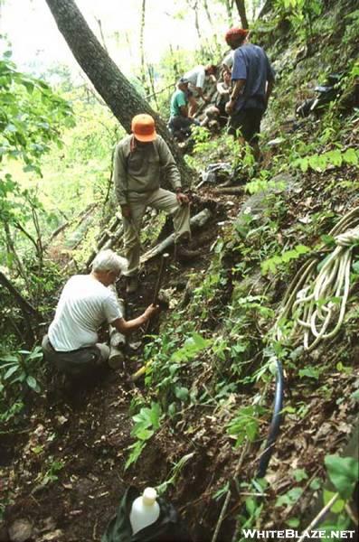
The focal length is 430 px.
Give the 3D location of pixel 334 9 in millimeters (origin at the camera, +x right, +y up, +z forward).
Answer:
(2938, 4975, 8234)

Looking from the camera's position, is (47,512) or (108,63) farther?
(108,63)

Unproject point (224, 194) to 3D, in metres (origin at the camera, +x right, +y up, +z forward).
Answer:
(0.75, 1.27, 7.19)

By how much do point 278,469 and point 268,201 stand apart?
3.41 meters

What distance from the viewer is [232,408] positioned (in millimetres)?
3211

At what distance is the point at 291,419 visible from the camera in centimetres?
263

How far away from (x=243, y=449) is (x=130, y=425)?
83.3 inches

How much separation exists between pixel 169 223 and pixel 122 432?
12.1ft

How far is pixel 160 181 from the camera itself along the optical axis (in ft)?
23.2

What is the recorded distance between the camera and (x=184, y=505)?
114 inches

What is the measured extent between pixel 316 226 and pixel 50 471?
3.58 meters

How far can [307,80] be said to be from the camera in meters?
8.23

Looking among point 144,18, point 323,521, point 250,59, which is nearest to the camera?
point 323,521

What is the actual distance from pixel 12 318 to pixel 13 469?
2446 mm

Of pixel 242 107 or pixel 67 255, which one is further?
pixel 67 255

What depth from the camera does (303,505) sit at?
216 centimetres

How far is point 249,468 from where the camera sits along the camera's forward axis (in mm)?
2596

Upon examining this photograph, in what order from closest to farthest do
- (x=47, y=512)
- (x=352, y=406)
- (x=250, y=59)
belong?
(x=352, y=406) → (x=47, y=512) → (x=250, y=59)

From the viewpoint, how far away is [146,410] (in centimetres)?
305

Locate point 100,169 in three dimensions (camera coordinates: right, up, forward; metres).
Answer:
(-1.73, 2.23, 9.51)

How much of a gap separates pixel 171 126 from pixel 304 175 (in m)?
6.61

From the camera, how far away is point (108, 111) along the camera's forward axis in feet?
34.1
